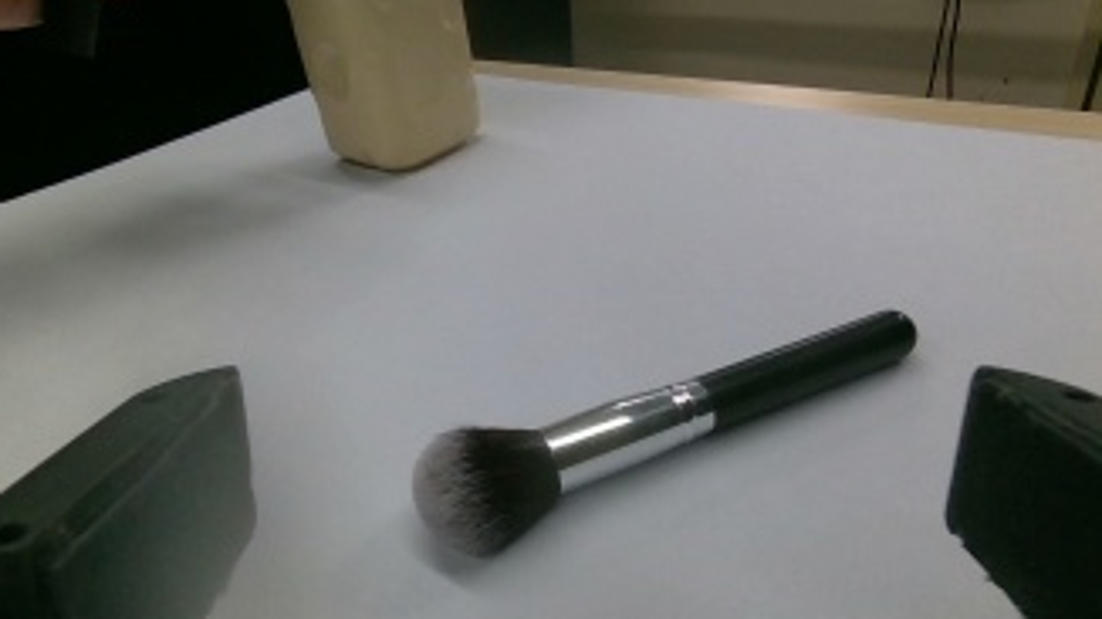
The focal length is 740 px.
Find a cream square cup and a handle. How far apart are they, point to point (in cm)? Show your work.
Cream square cup: at (383, 35), depth ≈ 39.8 cm
Handle: at (826, 360), depth ≈ 22.6 cm
Difference in the image plane ≈ 24.3 cm
Depth difference = 39.8 - 22.6 = 17.2 cm
Distance = √(difference in the image plane² + depth difference²) = √(24.3² + 17.2²) = 29.8 cm
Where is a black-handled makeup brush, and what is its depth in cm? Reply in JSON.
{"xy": [495, 475], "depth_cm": 19.3}
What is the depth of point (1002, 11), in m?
1.221
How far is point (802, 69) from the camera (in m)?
1.468
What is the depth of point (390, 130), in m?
0.426
